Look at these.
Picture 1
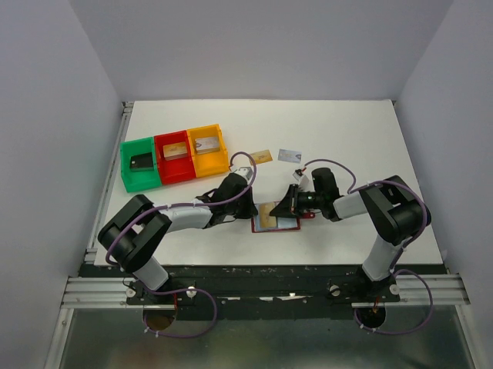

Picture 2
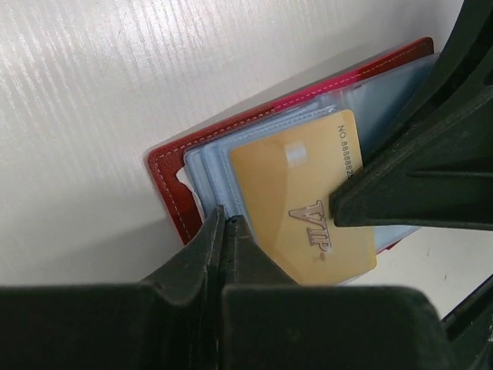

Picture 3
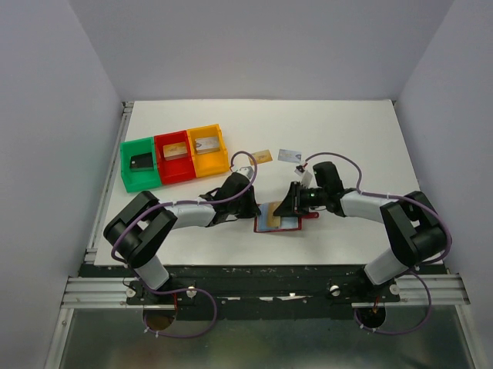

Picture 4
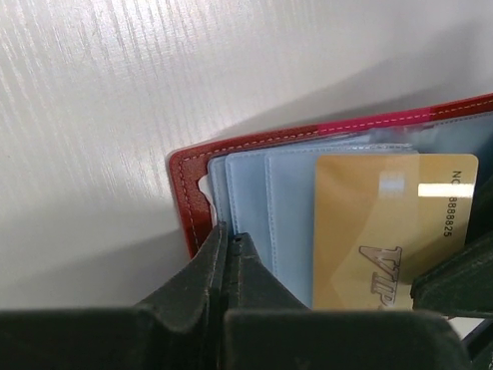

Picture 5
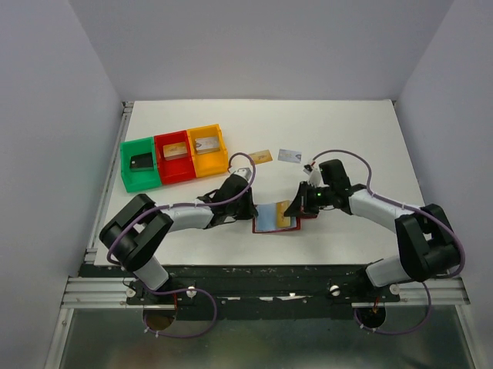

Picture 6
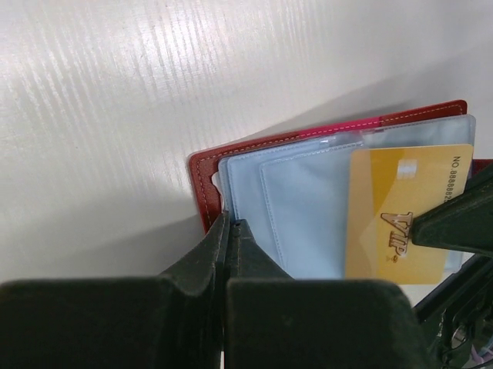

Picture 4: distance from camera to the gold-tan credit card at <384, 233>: 14 centimeters
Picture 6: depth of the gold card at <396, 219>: 15 centimeters
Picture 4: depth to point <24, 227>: 12 centimeters
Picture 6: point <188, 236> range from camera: 15 centimeters
